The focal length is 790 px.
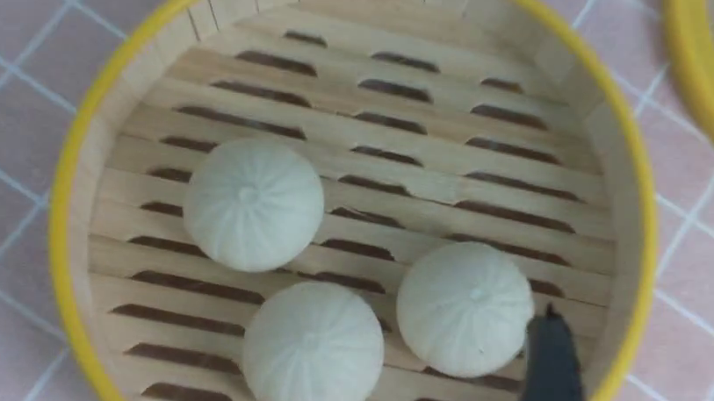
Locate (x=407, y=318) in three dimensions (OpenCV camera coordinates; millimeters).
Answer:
(19, 44, 298)

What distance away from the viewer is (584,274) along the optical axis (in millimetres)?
312

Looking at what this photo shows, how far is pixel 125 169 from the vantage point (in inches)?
12.56

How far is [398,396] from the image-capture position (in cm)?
30.6

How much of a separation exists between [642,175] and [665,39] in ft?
0.363

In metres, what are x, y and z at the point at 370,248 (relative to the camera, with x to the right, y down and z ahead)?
(0.005, 0.020, 0.322)

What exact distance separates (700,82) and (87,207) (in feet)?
0.885

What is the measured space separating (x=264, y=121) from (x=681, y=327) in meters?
0.206

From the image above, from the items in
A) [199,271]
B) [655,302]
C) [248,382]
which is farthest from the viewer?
[655,302]

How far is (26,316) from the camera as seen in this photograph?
0.345 metres

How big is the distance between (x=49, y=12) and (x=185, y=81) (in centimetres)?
8.6

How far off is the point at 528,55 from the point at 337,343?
0.146m

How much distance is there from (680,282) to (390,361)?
143 millimetres

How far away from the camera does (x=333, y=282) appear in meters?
0.316

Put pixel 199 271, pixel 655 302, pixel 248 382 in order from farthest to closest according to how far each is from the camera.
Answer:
1. pixel 655 302
2. pixel 199 271
3. pixel 248 382

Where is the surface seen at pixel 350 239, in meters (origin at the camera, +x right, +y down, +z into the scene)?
(-0.002, 0.015, 0.320)

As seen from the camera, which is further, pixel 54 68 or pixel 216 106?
pixel 54 68

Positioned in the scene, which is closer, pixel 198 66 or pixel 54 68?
pixel 198 66

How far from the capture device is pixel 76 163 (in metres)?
0.299

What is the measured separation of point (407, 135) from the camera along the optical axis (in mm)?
333

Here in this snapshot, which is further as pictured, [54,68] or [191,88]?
[54,68]

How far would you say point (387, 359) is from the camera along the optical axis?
1.023 feet

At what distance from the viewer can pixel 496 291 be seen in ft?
0.953
